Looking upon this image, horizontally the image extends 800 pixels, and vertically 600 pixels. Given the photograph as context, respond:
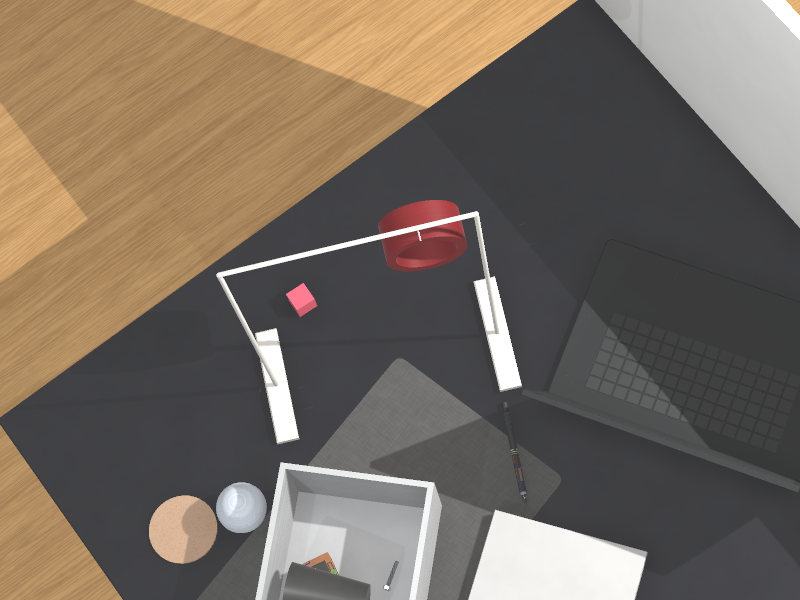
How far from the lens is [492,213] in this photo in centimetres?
291.9

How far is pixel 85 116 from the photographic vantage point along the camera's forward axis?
3815 millimetres

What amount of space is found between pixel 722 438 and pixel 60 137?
5.058 feet

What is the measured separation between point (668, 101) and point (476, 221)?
59.7cm

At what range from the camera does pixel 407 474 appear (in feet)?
9.207

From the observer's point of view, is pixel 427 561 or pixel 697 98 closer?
pixel 427 561

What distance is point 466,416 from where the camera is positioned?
282.5cm

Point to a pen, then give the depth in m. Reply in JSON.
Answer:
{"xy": [514, 450], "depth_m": 2.793}

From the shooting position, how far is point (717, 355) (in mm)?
2806

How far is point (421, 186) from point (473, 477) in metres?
0.426

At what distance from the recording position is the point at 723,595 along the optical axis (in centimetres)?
271.1

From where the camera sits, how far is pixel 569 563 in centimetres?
272.4

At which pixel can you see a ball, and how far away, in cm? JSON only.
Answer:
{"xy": [241, 507], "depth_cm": 274.6}

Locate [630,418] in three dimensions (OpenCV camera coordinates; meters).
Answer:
(0.305, 0.157, 2.789)

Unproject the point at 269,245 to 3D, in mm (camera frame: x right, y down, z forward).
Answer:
(-182, -76, 2937)

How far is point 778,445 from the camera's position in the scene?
275.7 centimetres

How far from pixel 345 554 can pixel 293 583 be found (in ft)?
0.430
